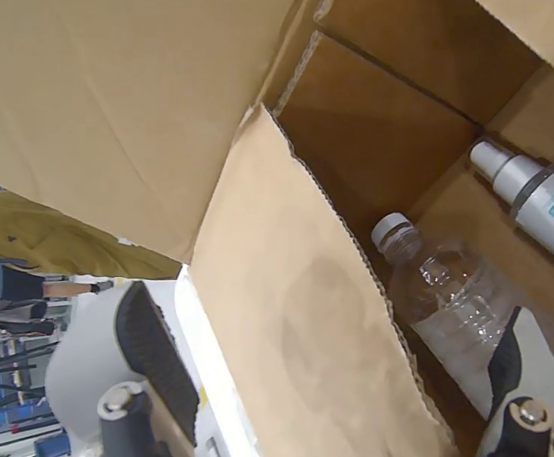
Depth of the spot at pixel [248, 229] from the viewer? 16.9 cm
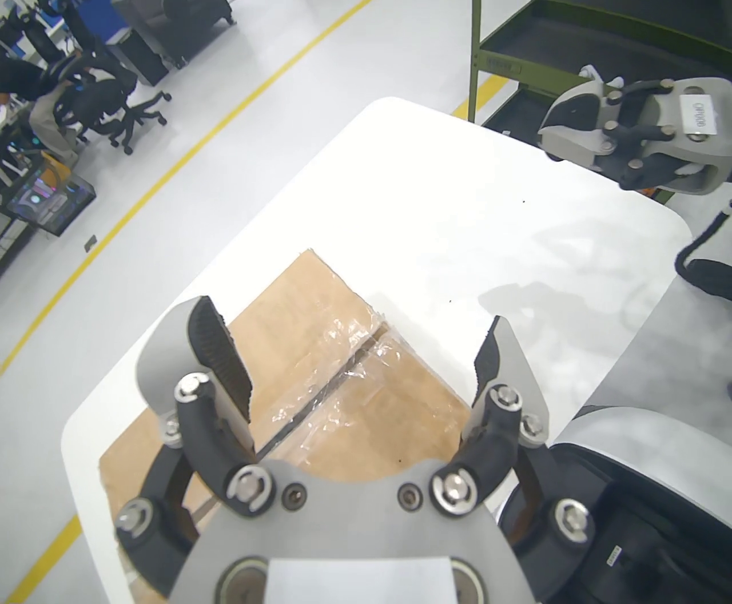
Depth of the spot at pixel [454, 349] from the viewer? 35.7 cm
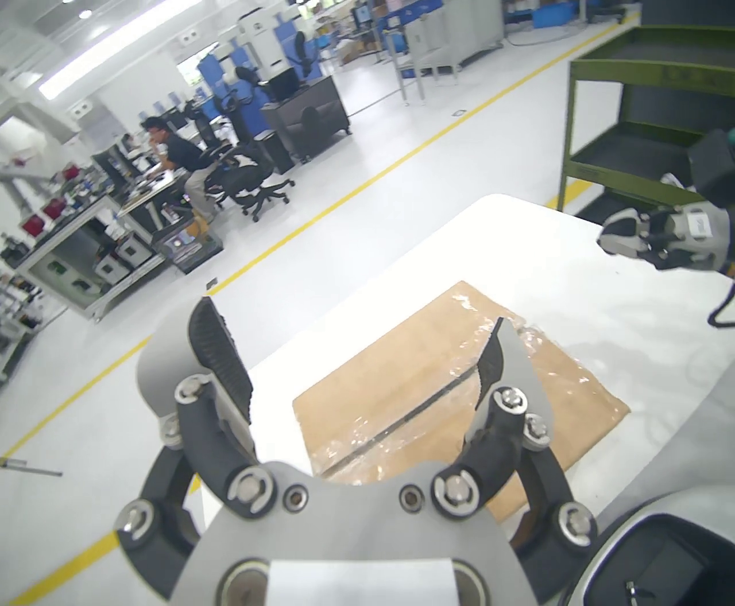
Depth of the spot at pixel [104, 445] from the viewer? 164.2 cm
